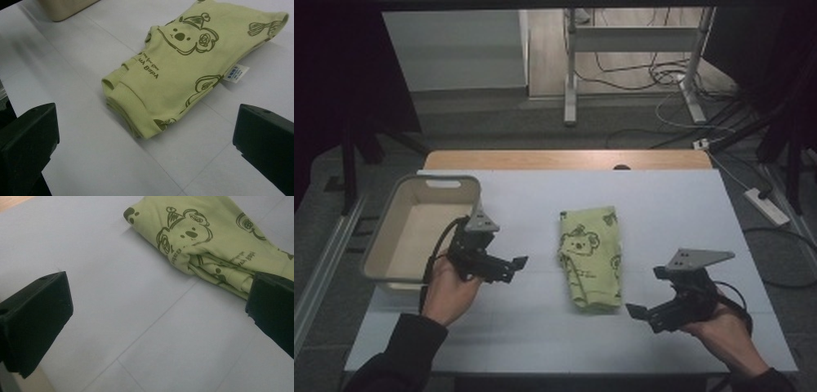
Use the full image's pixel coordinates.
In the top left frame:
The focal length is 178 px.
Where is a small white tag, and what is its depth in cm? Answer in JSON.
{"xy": [234, 73], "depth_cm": 21.7}
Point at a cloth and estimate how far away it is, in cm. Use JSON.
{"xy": [185, 69], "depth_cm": 21.9}
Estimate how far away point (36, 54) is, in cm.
32.6
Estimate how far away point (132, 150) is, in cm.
20.2
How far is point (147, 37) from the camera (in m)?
0.266
